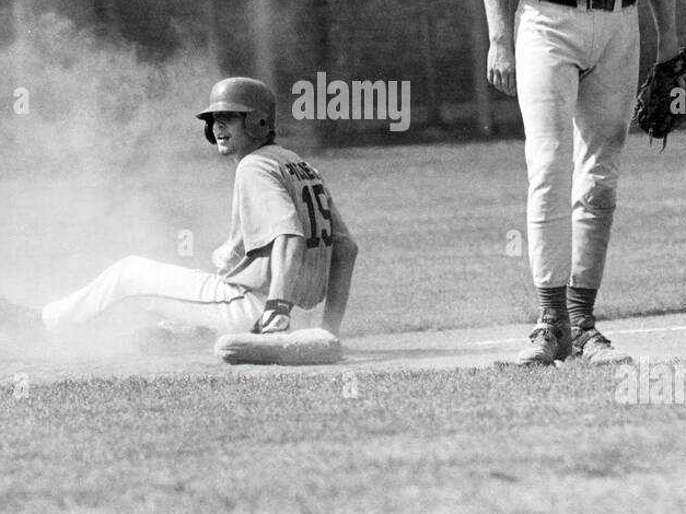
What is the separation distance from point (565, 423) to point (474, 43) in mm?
21001

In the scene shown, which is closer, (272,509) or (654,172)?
(272,509)

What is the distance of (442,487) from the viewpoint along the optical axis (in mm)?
6509

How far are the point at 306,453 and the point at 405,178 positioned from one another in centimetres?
1468

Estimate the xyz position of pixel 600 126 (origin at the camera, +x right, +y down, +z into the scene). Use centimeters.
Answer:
(92, -47, 907)

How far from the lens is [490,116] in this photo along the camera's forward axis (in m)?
28.3

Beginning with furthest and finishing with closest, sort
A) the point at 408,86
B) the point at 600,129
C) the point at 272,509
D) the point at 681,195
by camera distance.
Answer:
the point at 408,86
the point at 681,195
the point at 600,129
the point at 272,509

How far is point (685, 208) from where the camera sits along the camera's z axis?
17853 millimetres

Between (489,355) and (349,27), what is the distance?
20.0m

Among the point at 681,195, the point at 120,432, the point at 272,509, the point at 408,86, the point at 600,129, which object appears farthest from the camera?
the point at 408,86

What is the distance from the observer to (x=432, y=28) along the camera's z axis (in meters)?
29.4

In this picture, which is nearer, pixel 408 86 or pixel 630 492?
pixel 630 492

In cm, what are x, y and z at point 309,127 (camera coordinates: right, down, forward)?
(-35, -135, 2644)

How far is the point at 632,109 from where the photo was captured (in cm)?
919

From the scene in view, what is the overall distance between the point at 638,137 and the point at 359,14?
4.45 metres

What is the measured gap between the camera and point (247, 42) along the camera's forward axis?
28211 millimetres

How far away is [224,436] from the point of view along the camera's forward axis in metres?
7.53

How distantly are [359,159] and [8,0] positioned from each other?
4344 millimetres

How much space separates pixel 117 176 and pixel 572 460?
1469 centimetres

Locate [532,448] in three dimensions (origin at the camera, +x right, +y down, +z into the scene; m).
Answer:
(0.52, 0.53, 7.05)

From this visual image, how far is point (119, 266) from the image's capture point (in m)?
10.2

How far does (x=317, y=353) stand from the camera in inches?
370

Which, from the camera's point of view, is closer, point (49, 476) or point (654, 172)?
point (49, 476)
